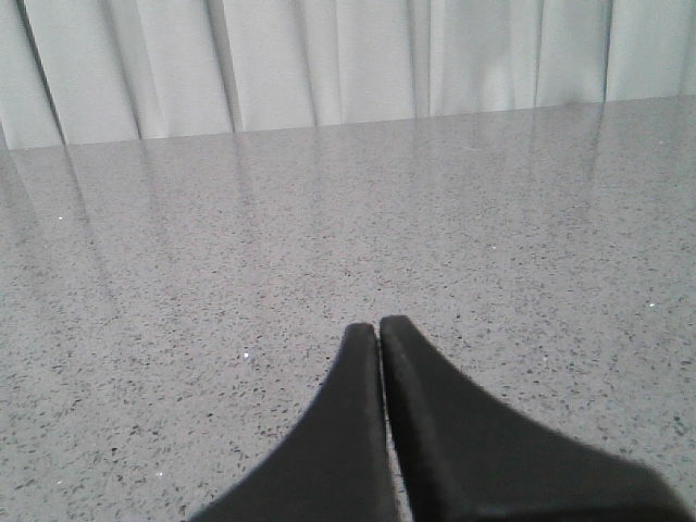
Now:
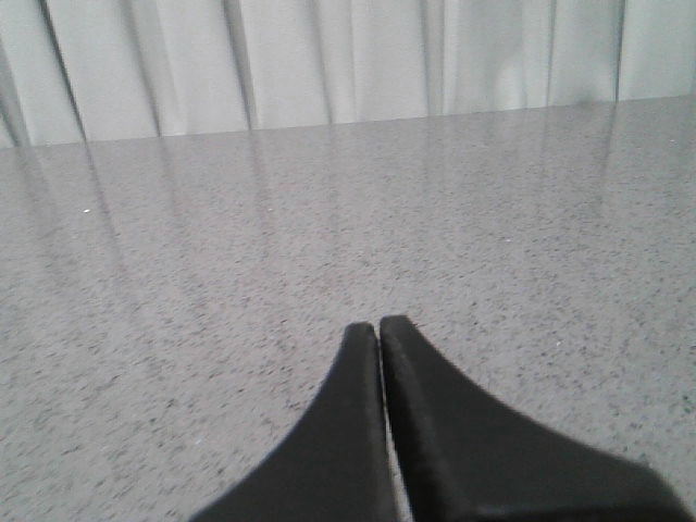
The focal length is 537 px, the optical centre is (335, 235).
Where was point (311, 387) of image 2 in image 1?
[285, 411]
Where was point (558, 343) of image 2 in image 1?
[545, 358]
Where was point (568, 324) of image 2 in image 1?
[555, 338]
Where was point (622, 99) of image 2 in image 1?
[610, 100]
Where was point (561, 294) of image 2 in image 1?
[548, 305]
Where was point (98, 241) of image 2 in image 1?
[70, 251]
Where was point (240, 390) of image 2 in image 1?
[209, 415]
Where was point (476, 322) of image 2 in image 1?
[460, 336]
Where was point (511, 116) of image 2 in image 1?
[499, 118]
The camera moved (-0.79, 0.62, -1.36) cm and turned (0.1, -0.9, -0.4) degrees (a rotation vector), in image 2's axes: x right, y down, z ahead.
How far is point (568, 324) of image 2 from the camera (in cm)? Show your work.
Match in image 1: (555, 338)
Lens distortion: small
Corrected for the turn = (555, 338) rotated by (-0.1, 0.9, 0.4) degrees = (564, 341)
Shift in y = 341 - 324 = 17 px
Pixels from centre = 341 - 235 = 106 px
Depth = (focal length * move down - pixels from centre * move ahead) / shift = (537 * 0.62 - 106 * (-1.36)) / 17 = (332.94 - (-144.16)) / 17 = 477.1 / 17 = 28.1 cm
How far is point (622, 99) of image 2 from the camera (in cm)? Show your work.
Match in image 1: (610, 100)
Lens distortion: small
Corrected for the turn = (610, 100) rotated by (-0.1, 0.9, 0.4) degrees = (622, 102)
Shift in y = 102 - 99 = 3 px, too small to triangulate
Depth by eye: about 71.8 cm
